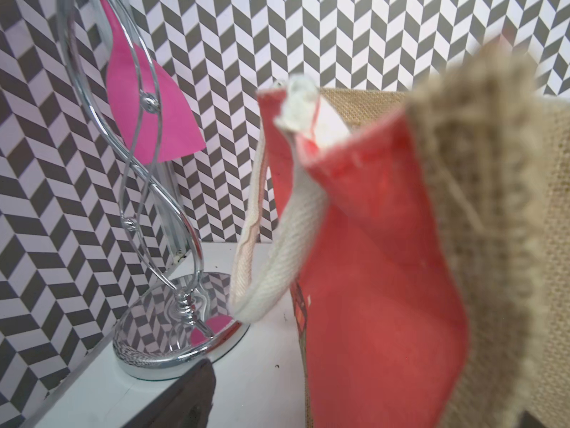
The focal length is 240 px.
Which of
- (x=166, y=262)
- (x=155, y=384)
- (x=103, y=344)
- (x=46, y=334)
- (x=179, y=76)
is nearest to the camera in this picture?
(x=155, y=384)

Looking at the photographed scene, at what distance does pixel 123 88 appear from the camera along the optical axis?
275 mm

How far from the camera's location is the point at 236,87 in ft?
1.297

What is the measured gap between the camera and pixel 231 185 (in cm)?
45.6

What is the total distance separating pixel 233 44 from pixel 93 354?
43.2 cm

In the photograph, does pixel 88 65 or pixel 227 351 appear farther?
pixel 88 65

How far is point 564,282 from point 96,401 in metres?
0.361

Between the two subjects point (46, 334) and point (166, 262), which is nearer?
point (46, 334)

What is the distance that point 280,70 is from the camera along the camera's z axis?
37.8 centimetres

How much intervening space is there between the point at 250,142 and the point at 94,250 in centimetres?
25.8

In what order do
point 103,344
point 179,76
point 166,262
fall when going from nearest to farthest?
point 103,344, point 179,76, point 166,262

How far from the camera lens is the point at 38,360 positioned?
0.291m

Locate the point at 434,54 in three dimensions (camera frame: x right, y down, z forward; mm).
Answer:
(225, -224, 340)

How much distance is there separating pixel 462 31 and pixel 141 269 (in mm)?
599

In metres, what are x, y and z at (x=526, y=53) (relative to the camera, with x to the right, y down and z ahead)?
(0.362, -0.228, 0.321)

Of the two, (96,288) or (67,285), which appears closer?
(67,285)

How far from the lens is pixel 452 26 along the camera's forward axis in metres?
0.325

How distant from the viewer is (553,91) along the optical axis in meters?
0.330

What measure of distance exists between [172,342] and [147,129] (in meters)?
0.217

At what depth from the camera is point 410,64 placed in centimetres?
35.0

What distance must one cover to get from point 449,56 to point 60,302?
1.953 ft

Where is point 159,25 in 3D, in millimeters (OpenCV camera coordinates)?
(-172, -246, 383)

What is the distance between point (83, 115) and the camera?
34.2cm
